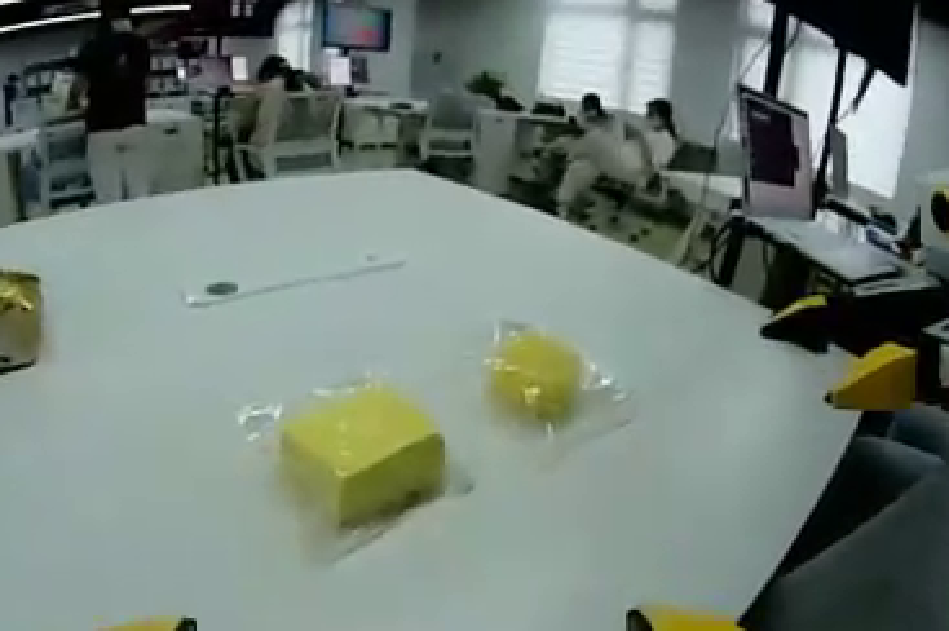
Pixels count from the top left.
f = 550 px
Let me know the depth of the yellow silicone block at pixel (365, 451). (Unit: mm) About 334 millimetres.
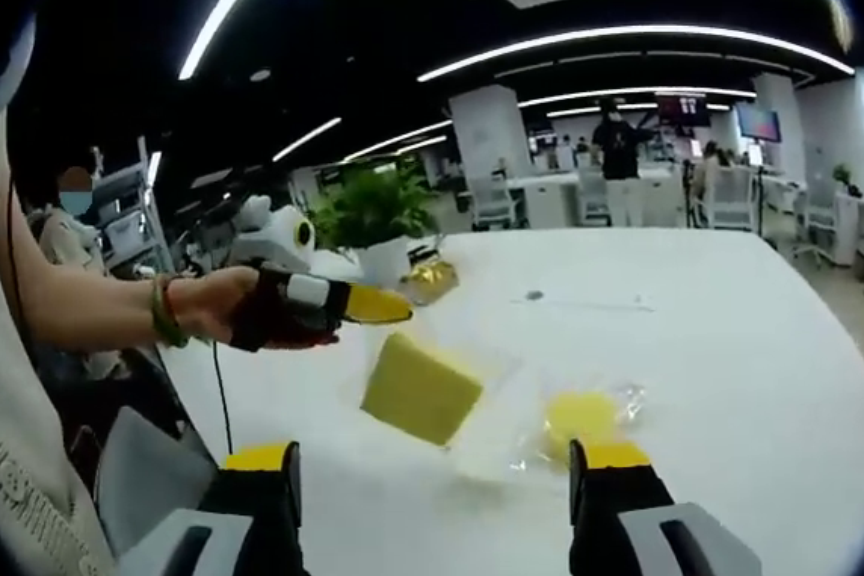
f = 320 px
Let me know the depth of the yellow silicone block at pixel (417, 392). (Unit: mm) About 242 millimetres.
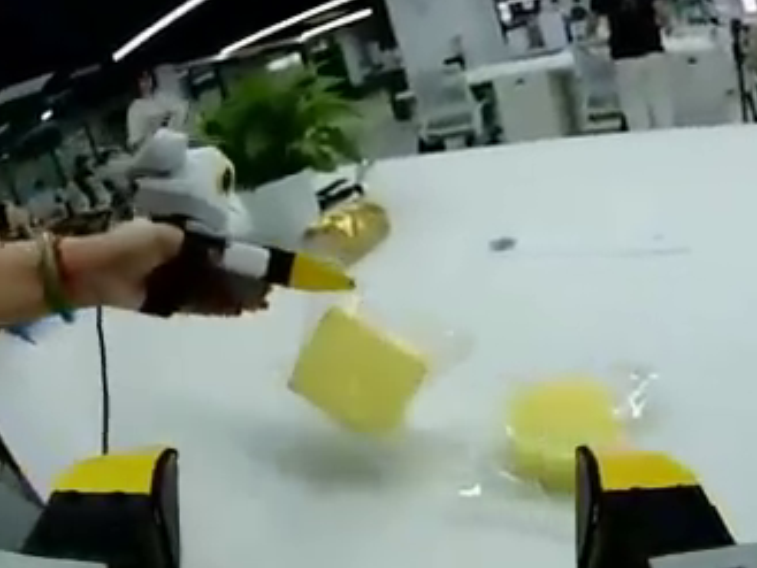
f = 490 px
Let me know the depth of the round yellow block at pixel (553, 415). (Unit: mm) About 301 millimetres.
